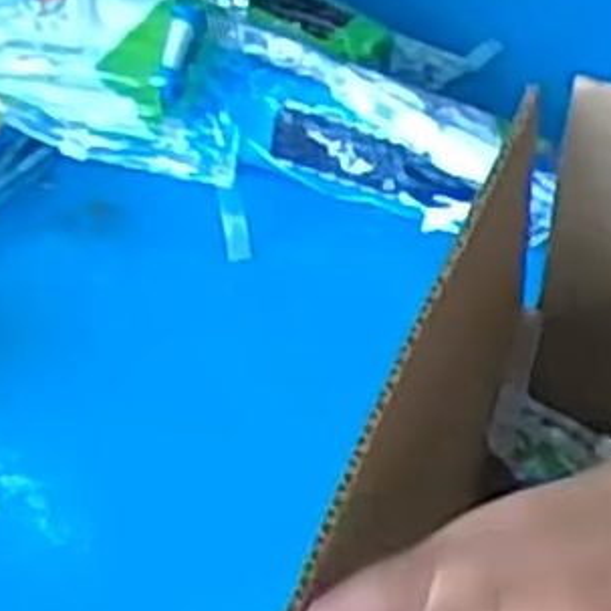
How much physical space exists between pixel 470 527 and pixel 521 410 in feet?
0.49

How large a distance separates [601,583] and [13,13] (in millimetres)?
399

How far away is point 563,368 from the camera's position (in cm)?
44.0

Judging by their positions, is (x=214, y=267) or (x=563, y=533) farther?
(x=214, y=267)

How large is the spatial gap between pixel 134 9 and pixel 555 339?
9.31 inches

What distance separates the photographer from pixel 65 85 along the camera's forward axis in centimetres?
58.5

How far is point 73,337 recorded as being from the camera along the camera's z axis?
591mm

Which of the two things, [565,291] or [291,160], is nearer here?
[565,291]

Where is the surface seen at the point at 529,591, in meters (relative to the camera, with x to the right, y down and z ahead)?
(0.039, 0.050, 0.254)

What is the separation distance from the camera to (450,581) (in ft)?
0.85

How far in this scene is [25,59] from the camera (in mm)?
580

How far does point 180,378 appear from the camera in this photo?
60.5 centimetres

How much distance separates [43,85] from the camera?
1.930ft

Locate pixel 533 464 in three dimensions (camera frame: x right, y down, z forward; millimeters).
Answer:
(67, 47, 429)

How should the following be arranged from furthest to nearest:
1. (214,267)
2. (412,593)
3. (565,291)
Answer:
(214,267) → (565,291) → (412,593)

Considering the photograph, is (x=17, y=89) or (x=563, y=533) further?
(x=17, y=89)

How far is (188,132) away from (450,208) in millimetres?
109

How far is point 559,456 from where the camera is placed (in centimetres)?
42.8

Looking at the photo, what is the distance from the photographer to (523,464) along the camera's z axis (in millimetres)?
427

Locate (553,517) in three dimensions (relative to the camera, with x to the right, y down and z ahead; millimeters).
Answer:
(47, 40, 274)

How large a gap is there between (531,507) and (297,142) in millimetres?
342

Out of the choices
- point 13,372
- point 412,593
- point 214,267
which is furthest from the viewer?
point 214,267
